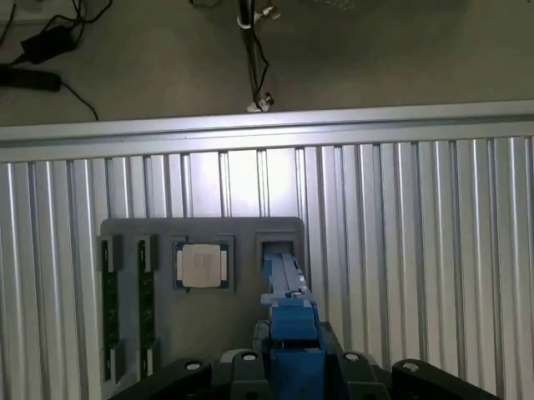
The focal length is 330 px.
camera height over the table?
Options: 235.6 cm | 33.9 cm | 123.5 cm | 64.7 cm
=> 33.9 cm
